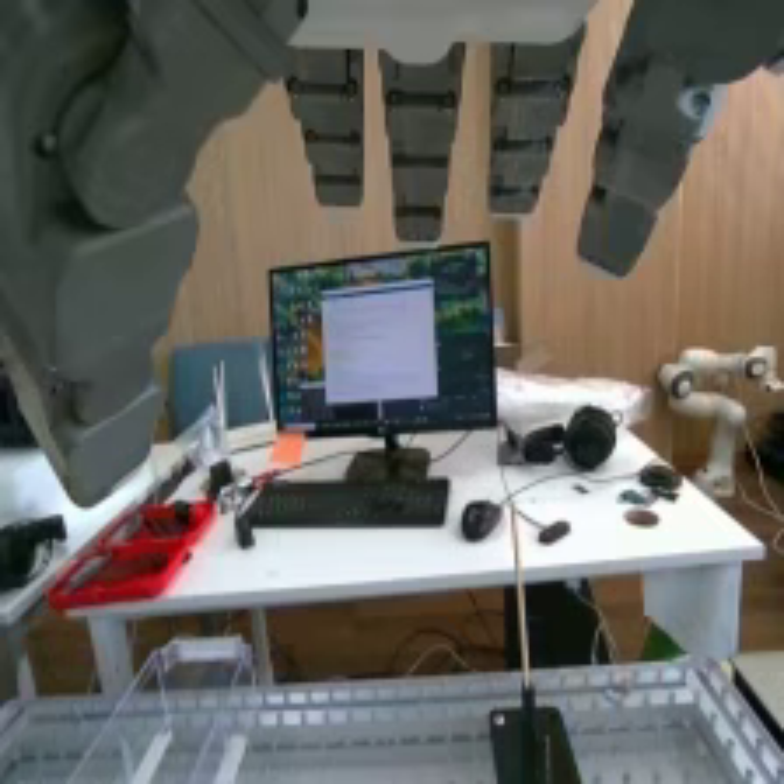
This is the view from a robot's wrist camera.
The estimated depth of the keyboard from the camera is 105.6 cm.
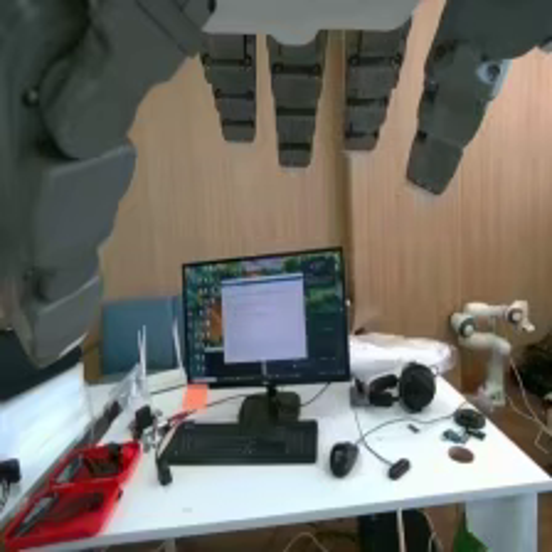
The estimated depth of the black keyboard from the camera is 94.6 cm.
